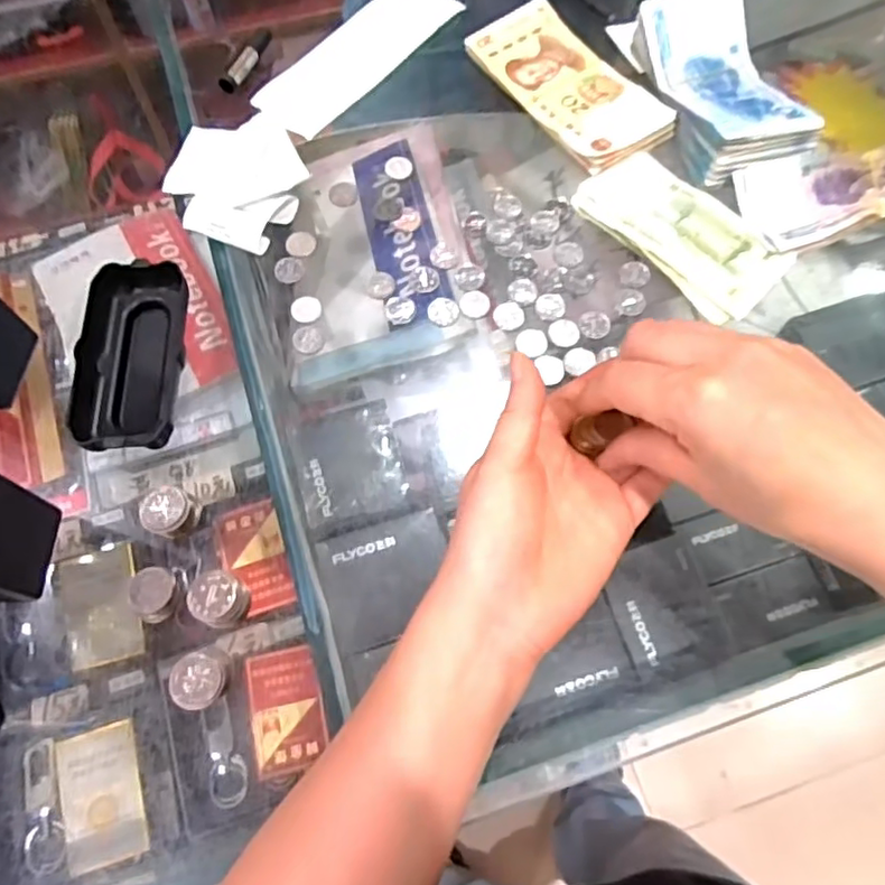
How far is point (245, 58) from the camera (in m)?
0.47
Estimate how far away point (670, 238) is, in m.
0.42
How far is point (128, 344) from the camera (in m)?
0.36
